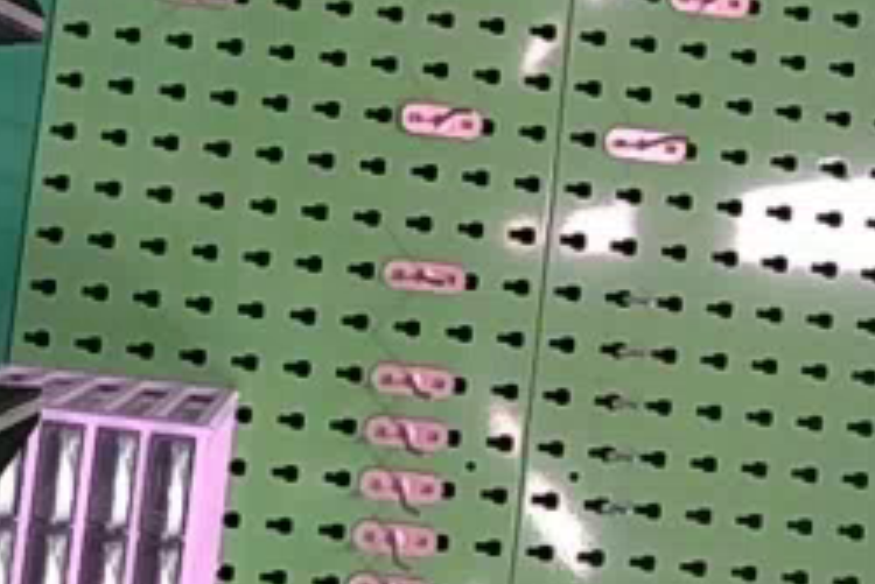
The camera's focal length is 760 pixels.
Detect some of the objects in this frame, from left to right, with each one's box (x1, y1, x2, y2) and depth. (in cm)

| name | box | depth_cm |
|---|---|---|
| pink pegboard hook | [354, 518, 441, 563] | 71.4 |
| pink pegboard hook | [360, 469, 448, 511] | 71.4 |
| pink pegboard hook | [364, 416, 452, 455] | 71.7 |
| pink pegboard hook | [371, 364, 458, 399] | 71.8 |
| pink pegboard hook | [385, 259, 469, 294] | 72.3 |
| pink pegboard hook | [399, 101, 486, 143] | 72.8 |
| pink pegboard hook | [606, 126, 690, 164] | 72.9 |

